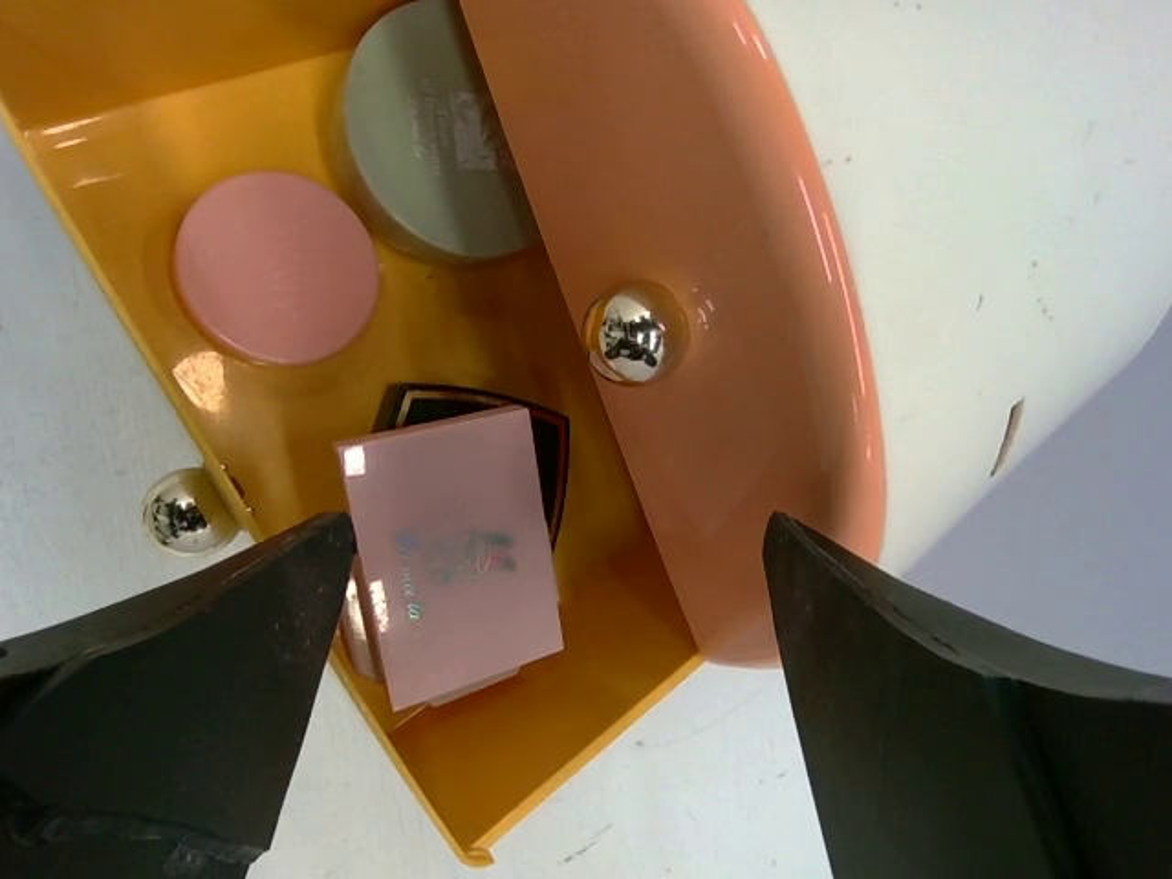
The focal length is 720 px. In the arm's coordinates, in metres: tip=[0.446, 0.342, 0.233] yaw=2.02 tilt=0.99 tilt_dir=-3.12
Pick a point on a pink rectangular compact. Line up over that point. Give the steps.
Pink rectangular compact: at (453, 555)
Going straight down, the gripper lands at: (454, 506)
Offset right in the picture ~ 0.001 m
Offset up in the picture ~ -0.014 m
Picture right, in the arm's axes = (cos(yaw), sin(yaw)) = (cos(2.02), sin(2.02)) = (-0.434, 0.901)
Picture up, in the arm's axes = (-sin(yaw), cos(yaw)) = (-0.901, -0.434)
Move = offset right * picture right + offset up * picture up = 0.001 * (-0.434, 0.901) + (-0.014) * (-0.901, -0.434) = (0.012, 0.007) m
Target = tip + move = (0.446, 0.342) + (0.012, 0.007) = (0.458, 0.349) m
Length of the move = sqrt(0.012**2 + 0.007**2) = 0.014 m
Lined up before the move (within 0.02 m)? 0.014 < 0.02, so yes
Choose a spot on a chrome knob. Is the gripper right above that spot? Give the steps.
Chrome knob: at (636, 334)
Going straight down, the gripper lands at: (454, 506)
Offset right in the picture ~ 0.014 m
Offset up in the picture ~ 0.041 m
Picture right, in the arm's axes = (cos(yaw), sin(yaw)) = (cos(2.02), sin(2.02)) = (-0.434, 0.901)
Picture up, in the arm's axes = (-sin(yaw), cos(yaw)) = (-0.901, -0.434)
Move = offset right * picture right + offset up * picture up = 0.014 * (-0.434, 0.901) + 0.041 * (-0.901, -0.434) = (-0.043, -0.005) m
Target = tip + move = (0.446, 0.342) + (-0.043, -0.005) = (0.403, 0.337) m
Length of the move = sqrt((-0.043)**2 + (-0.005)**2) = 0.043 m
Lined up (within 0.02 m)? 0.043 >= 0.02, so no
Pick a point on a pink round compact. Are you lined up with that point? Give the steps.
Pink round compact: at (277, 270)
Going straight down, the gripper lands at: (454, 506)
Offset right in the picture ~ -0.041 m
Offset up in the picture ~ 0.065 m
Picture right, in the arm's axes = (cos(yaw), sin(yaw)) = (cos(2.02), sin(2.02)) = (-0.434, 0.901)
Picture up, in the arm's axes = (-sin(yaw), cos(yaw)) = (-0.901, -0.434)
Move = offset right * picture right + offset up * picture up = -0.041 * (-0.434, 0.901) + 0.065 * (-0.901, -0.434) = (-0.041, -0.065) m
Target = tip + move = (0.446, 0.342) + (-0.041, -0.065) = (0.405, 0.277) m
Length of the move = sqrt((-0.041)**2 + (-0.065)**2) = 0.077 m
Lined up (within 0.02 m)? 0.077 >= 0.02, so no
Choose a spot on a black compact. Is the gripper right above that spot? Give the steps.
Black compact: at (552, 438)
Going straight down, the gripper lands at: (454, 506)
Offset right in the picture ~ 0.049 m
Offset up in the picture ~ 0.019 m
Picture right, in the arm's axes = (cos(yaw), sin(yaw)) = (cos(2.02), sin(2.02)) = (-0.434, 0.901)
Picture up, in the arm's axes = (-sin(yaw), cos(yaw)) = (-0.901, -0.434)
Move = offset right * picture right + offset up * picture up = 0.049 * (-0.434, 0.901) + 0.019 * (-0.901, -0.434) = (-0.038, 0.036) m
Target = tip + move = (0.446, 0.342) + (-0.038, 0.036) = (0.408, 0.378) m
Length of the move = sqrt((-0.038)**2 + 0.036**2) = 0.052 m
Lined up (within 0.02 m)? 0.052 >= 0.02, so no
